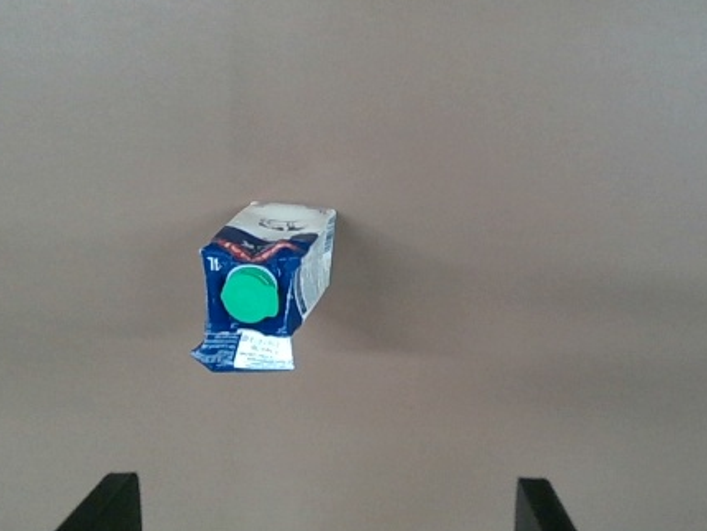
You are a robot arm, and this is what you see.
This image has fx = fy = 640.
### Depth to the milk near column 266, row 296, please. Use centimeters. No need to be exact.
37

### How far does the point at column 206, row 75 lie from the point of view of this shot? Use centimeters. No need to be exact.
54

### As seen in the photo, which lies farther from the camera: the point at column 290, row 327 or the point at column 315, row 398?
point at column 315, row 398

### Along the viewing direction, how far away is the point at column 48, row 236? Use centimeters. No need to be exact.
58

### In the actual world, the point at column 206, row 75 is how far from the milk near column 266, row 296? Use centimeters. No need to be exact.
25

### Depth estimate for the point at column 25, row 88, please. Use centimeters. No need to be exact.
55

### how far is it the point at column 315, row 398 to the point at column 309, row 178
Use centimeters. No need to be exact.
21

